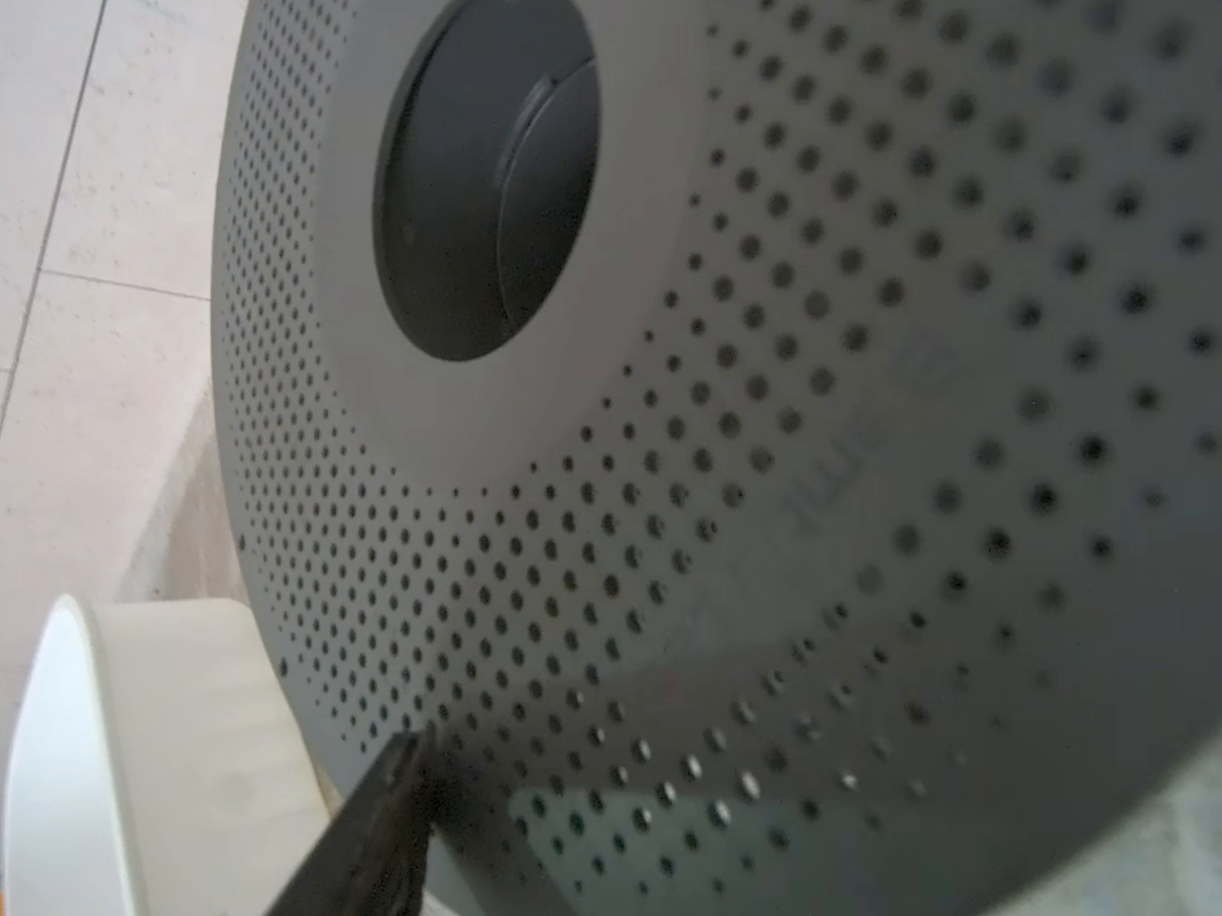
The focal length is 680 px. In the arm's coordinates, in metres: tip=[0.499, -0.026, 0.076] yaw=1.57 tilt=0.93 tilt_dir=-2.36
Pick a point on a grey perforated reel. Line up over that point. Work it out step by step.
Grey perforated reel: pixel (918, 206)
Where the gripper would land: (586, 776)
Offset right in the image ~ 0.052 m
Offset up in the image ~ 0.059 m
Image right, in the arm's axes = (cos(yaw), sin(yaw)) = (cos(1.57), sin(1.57)) = (0.001, 1.000)
Image up, in the arm's axes = (-sin(yaw), cos(yaw)) = (-1.000, 0.001)
Move = offset right * image right + offset up * image up = 0.052 * (0.001, 1.000) + 0.059 * (-1.000, 0.001) = (-0.059, 0.052) m
New position = tip + move = (0.499, -0.026) + (-0.059, 0.052) = (0.440, 0.026) m
Distance to move = sqrt((-0.059)**2 + 0.052**2) = 0.079 m
Lined up before moving (within 0.02 m)? 0.079 >= 0.02, so no
